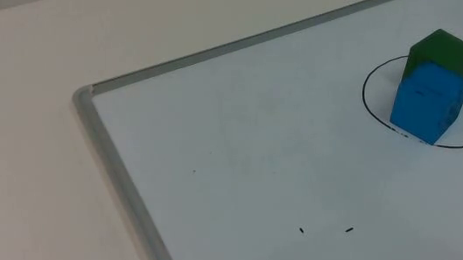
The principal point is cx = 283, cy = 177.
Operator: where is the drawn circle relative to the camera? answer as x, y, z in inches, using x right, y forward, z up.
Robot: (3.9, 21.3, 2.2)
